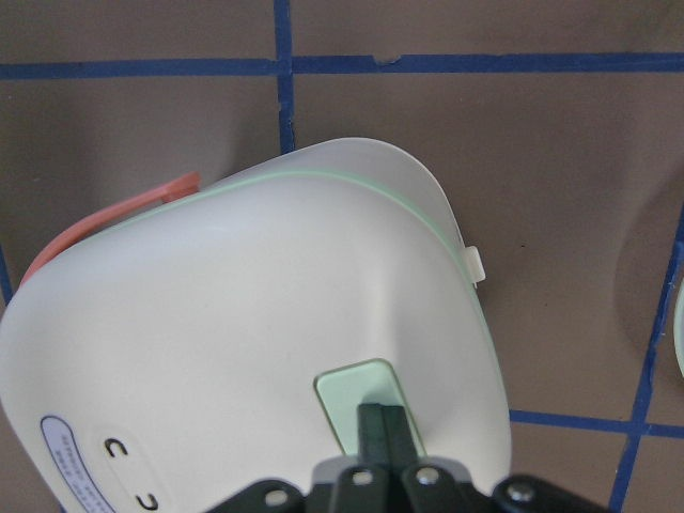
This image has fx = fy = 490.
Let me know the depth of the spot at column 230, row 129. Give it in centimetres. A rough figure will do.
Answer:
approximately 32 centimetres
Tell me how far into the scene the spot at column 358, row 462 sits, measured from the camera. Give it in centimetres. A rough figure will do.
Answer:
approximately 13 centimetres
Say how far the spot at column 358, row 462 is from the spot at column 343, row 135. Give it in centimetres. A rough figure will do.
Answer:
approximately 22 centimetres
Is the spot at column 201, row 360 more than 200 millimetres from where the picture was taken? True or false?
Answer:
false
